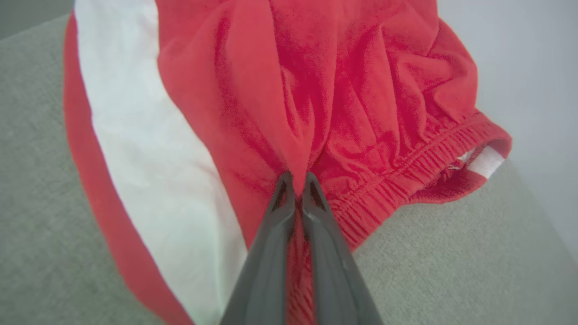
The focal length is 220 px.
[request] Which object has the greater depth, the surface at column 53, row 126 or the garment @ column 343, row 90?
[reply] garment @ column 343, row 90
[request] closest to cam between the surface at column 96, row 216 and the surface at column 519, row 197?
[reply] surface at column 96, row 216
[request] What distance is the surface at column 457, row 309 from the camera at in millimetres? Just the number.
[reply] 128
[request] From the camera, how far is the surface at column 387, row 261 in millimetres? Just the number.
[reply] 119
